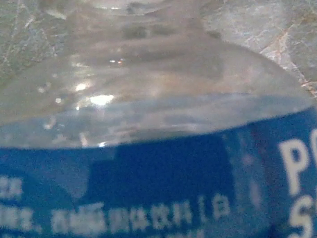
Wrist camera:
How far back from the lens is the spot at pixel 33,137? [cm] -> Close to 7.2 cm.
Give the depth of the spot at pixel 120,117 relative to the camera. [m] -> About 0.069 m from the camera.
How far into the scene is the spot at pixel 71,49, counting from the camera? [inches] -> Its depth is about 3.3 in.
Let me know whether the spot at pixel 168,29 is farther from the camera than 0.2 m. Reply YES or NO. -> NO
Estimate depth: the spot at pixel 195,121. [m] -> That's 0.069 m.
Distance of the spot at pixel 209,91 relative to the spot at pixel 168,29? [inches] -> Roughly 0.9 in in a straight line.
